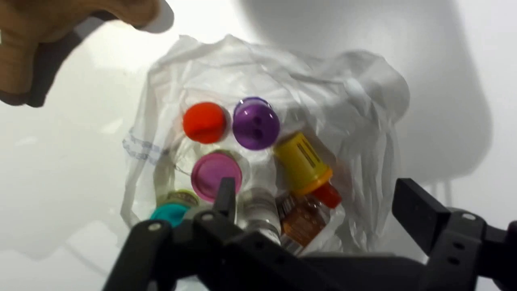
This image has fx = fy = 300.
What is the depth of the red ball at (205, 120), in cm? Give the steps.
Physical span: about 4.3 cm
Opposite edges: (205, 102), (205, 144)
Apparent span = 144 - 102 = 42 px
Distance from the camera = focal length * physical span / apparent span = 300 * 4.3 / 42 = 30.7 cm
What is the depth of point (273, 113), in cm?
27.9
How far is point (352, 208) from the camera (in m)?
0.346
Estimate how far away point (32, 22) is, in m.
0.249
